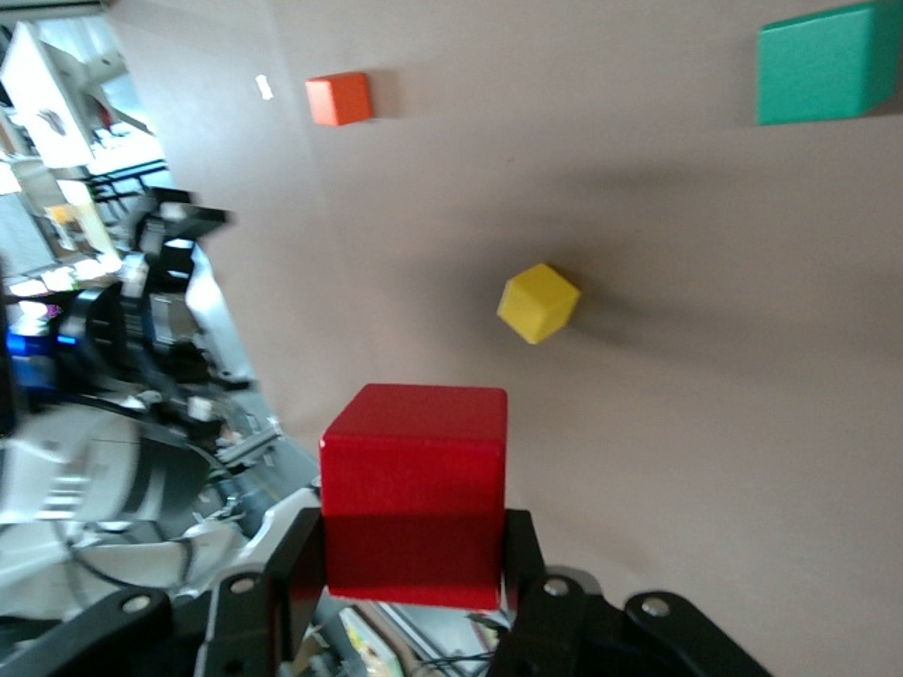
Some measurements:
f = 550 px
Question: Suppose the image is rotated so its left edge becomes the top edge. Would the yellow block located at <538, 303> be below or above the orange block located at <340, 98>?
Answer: below

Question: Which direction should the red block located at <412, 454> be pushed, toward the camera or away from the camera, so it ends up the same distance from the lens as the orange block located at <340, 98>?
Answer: away from the camera

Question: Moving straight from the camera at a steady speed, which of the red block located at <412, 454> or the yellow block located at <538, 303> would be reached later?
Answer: the yellow block

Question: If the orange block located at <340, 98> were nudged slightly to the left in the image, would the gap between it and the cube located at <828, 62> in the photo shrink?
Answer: no

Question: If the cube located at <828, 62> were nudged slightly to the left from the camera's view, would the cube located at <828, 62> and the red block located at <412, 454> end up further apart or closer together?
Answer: closer together

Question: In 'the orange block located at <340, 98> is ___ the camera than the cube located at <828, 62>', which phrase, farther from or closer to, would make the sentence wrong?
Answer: closer to

